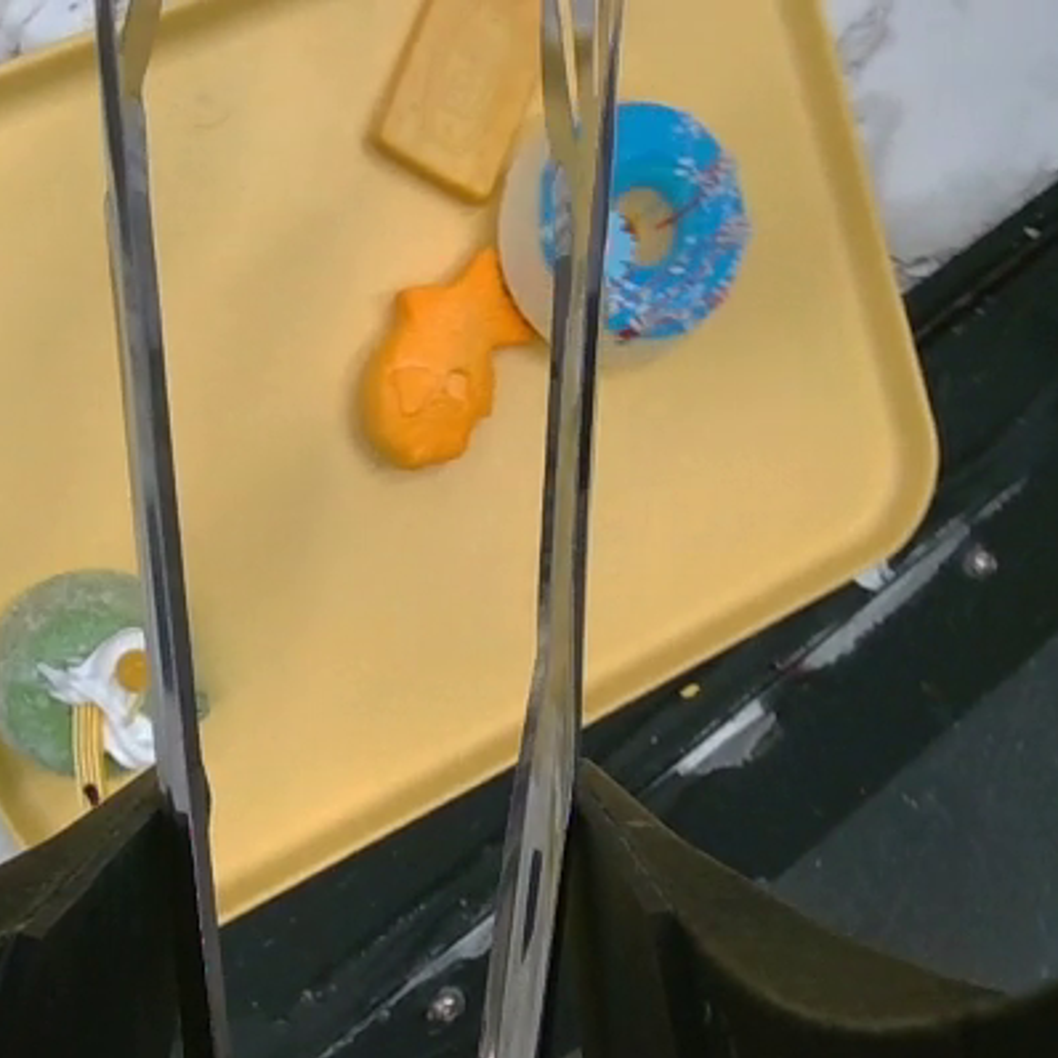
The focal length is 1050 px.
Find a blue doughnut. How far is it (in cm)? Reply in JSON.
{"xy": [668, 158], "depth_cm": 27.4}
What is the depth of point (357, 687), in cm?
30.9
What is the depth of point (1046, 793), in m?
0.399
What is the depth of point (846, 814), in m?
0.372
